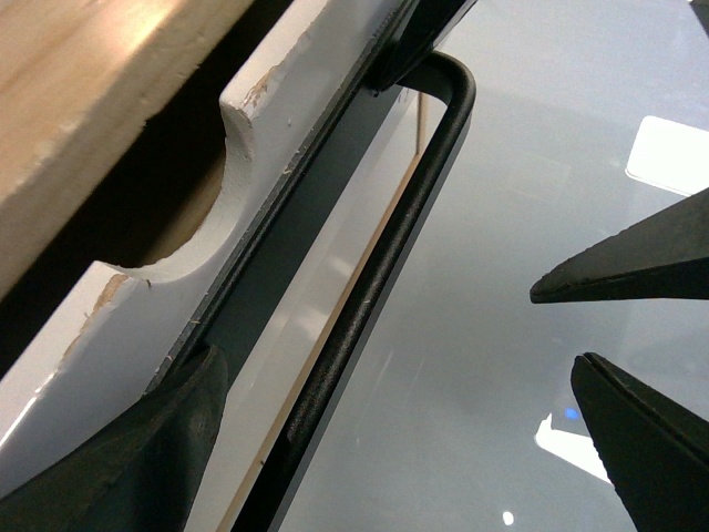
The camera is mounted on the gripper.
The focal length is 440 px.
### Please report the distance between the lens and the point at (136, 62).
About 7.8 centimetres

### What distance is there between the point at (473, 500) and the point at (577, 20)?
About 39.5 centimetres

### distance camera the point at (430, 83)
About 13.7 centimetres

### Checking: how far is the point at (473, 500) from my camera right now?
About 24.0 centimetres

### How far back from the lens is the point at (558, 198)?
About 31.1 centimetres

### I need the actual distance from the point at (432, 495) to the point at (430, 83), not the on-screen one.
About 21.1 centimetres

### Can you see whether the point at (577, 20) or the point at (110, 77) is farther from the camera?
The point at (577, 20)

